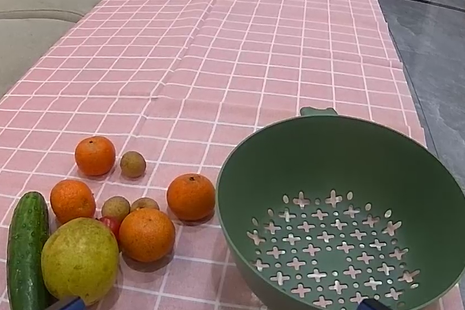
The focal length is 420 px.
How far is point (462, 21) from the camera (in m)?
1.807
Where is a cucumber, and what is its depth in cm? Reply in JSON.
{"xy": [29, 227], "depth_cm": 33.1}
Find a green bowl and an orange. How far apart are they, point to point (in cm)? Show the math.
Green bowl: at (335, 210), depth ≈ 38.2 cm
Orange: at (146, 237), depth ≈ 32.5 cm
Gap in the image plane ≈ 16.6 cm
Depth gap = 38.2 − 32.5 = 5.7 cm
Straight-line distance = √(gap in the image plane² + depth gap²) = √(16.6² + 5.7²) = 17.6 cm
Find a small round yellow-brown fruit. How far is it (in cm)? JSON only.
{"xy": [131, 162], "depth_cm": 41.2}
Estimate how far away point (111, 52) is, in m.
0.625
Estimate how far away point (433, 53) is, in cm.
151.5
